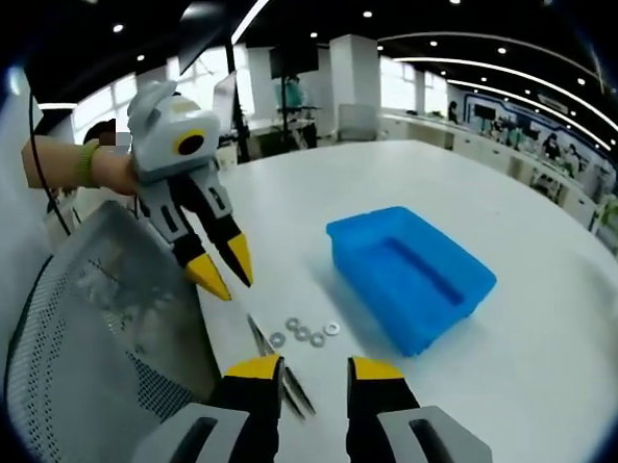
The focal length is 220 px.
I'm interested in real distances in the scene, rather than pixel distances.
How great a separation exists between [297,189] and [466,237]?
354 mm

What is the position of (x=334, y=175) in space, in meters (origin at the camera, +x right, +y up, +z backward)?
(0.063, 0.145, -0.550)

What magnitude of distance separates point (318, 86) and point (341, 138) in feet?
7.70

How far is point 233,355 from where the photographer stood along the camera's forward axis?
6.84 inches

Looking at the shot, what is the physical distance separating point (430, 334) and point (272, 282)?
0.18 m

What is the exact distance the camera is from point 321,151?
31.02 inches

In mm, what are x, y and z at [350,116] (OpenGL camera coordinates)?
(462, 1327, -2235)

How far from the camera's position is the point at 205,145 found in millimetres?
165

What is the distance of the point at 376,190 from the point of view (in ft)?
1.51

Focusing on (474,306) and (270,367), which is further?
(474,306)

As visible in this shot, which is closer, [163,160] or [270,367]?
[270,367]

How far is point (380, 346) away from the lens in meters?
0.17

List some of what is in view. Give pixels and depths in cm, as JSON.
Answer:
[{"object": "tweezers", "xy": [297, 388], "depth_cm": 14.7}, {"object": "washers", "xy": [305, 333], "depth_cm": 19.3}]

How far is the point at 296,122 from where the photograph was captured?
201.2cm

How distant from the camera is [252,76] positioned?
129.29 inches

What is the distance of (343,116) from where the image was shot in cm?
225.2

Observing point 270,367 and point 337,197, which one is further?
point 337,197

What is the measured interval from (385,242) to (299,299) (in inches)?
5.66
